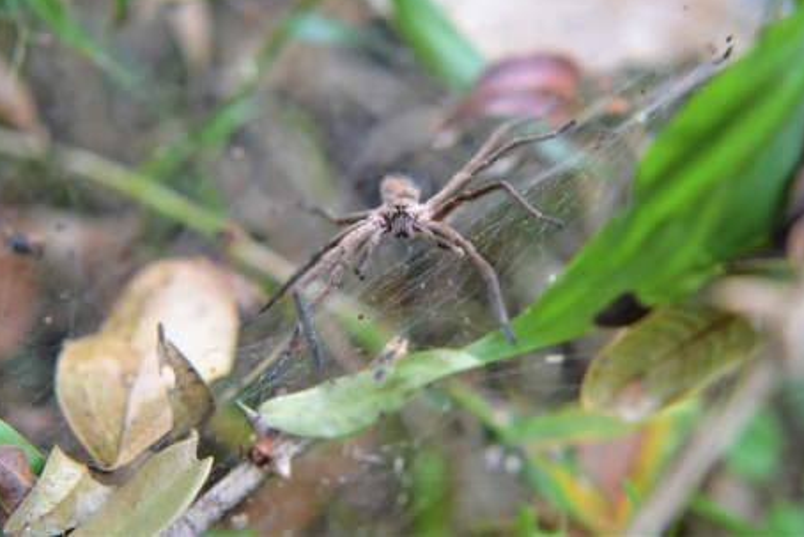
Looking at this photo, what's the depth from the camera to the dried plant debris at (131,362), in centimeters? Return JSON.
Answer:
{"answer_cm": 10.8}
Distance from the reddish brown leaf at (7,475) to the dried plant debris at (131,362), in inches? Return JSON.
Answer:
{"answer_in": 0.9}
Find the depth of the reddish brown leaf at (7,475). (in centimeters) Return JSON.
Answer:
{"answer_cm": 8.8}
